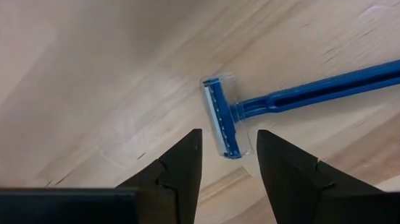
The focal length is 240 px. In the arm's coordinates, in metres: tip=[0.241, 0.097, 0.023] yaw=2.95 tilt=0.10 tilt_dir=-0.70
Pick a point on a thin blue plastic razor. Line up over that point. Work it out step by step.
Thin blue plastic razor: pixel (315, 94)
Where the gripper would land: (229, 136)
Offset right in the image ~ 0.042 m
Offset up in the image ~ 0.020 m
Image right, in the arm's axes = (cos(yaw), sin(yaw)) = (cos(2.95), sin(2.95)) = (-0.982, 0.190)
Image up, in the arm's axes = (-sin(yaw), cos(yaw)) = (-0.190, -0.982)
Move = offset right * image right + offset up * image up = 0.042 * (-0.982, 0.190) + 0.020 * (-0.190, -0.982) = (-0.045, -0.012) m
Goal = tip + move = (0.241, 0.097) + (-0.045, -0.012) = (0.196, 0.085) m
Distance to move = sqrt((-0.045)**2 + (-0.012)**2) = 0.047 m
Lined up before moving (within 0.02 m)? 0.047 >= 0.02, so no
